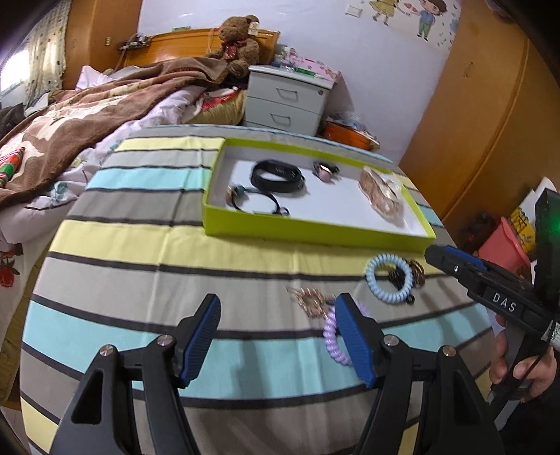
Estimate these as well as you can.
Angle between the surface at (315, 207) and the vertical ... 90°
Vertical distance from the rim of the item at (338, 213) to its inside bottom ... 3 cm
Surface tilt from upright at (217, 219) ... 0°
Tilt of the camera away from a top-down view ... 45°
